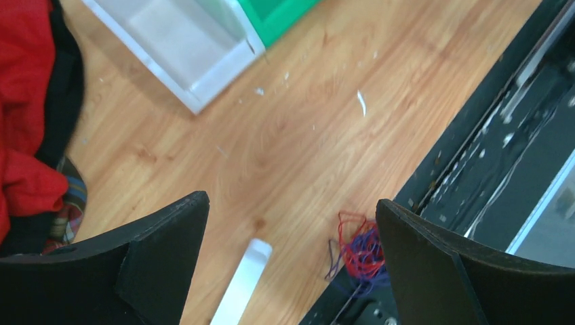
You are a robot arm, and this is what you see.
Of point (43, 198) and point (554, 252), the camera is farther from point (554, 252).
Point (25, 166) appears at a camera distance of 31.2 cm.
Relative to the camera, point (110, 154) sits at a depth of 37.1 cm.
